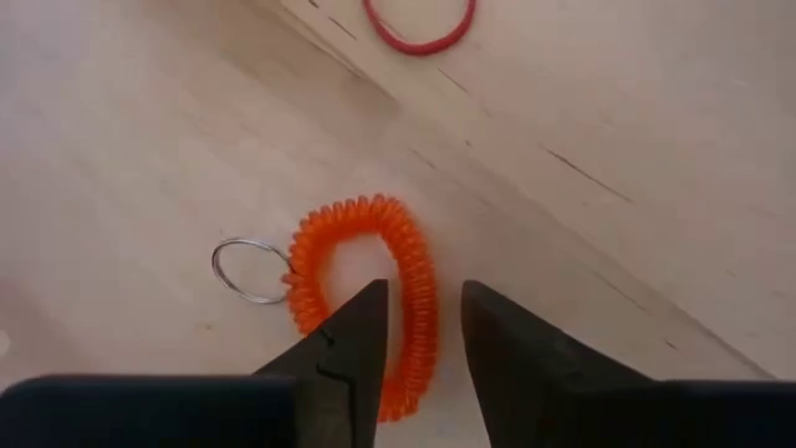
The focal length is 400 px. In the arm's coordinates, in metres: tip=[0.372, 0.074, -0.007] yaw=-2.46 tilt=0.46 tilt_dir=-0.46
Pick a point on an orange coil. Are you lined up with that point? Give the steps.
Orange coil: pixel (377, 215)
Where the gripper would land: (433, 294)
Error right in the image ~ -0.016 m
Error up in the image ~ 0.022 m
Image right, in the arm's axes = (cos(yaw), sin(yaw)) = (cos(-2.46), sin(-2.46)) = (-0.777, -0.630)
Image up, in the arm's axes = (-sin(yaw), cos(yaw)) = (0.630, -0.777)
Move = error right * image right + error up * image up = -0.016 * (-0.777, -0.630) + 0.022 * (0.630, -0.777) = (0.026, -0.007) m
Goal = tip + move = (0.372, 0.074) + (0.026, -0.007) = (0.398, 0.067) m
Distance to move = sqrt(0.026**2 + (-0.007)**2) = 0.027 m
Lined up (within 0.02 m)? 0.027 >= 0.02, so no
